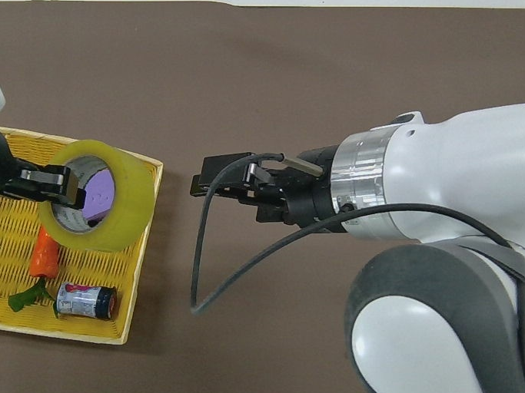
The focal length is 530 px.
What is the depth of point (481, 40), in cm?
92.9
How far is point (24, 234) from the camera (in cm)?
85.7
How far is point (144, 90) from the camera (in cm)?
90.4
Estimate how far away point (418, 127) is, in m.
0.38
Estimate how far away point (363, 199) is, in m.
0.39
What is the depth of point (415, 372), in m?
0.27
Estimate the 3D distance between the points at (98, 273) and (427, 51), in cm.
67.9
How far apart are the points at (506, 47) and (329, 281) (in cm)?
51.7
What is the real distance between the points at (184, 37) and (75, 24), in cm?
19.3
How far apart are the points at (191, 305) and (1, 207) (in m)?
0.35
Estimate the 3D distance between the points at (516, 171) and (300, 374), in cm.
61.7
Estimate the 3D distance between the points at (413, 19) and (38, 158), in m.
0.68
